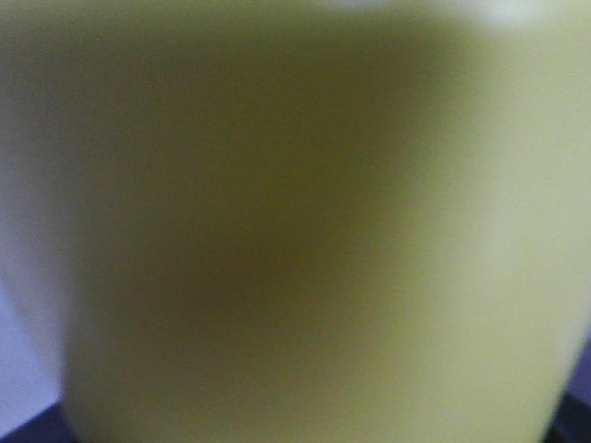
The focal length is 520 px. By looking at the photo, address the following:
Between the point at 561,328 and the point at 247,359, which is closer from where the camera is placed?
the point at 247,359

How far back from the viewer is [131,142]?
8.8 cm

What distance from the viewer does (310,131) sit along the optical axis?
0.086m

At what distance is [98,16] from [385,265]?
65mm

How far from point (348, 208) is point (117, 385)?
2.19 inches

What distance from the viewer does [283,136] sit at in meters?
0.086

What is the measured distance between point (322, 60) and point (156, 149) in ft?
0.103

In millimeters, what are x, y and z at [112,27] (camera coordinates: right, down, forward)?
(-31, -32, 88)

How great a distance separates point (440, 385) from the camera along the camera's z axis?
99 mm

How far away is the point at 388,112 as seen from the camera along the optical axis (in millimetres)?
89

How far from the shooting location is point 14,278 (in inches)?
5.68

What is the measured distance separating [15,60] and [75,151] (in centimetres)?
2.2

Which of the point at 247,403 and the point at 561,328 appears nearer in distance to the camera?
the point at 247,403

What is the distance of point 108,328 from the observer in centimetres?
9.8

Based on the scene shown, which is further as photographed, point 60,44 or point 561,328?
point 561,328

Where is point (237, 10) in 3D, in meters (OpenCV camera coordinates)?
(-0.009, -0.035, 0.085)

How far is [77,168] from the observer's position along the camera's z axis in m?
0.094

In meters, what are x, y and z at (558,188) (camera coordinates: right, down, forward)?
(0.053, -0.007, 0.105)

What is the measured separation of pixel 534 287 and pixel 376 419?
4.2 centimetres

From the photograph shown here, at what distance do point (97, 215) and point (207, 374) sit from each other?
0.034 metres

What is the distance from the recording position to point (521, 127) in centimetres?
9.8
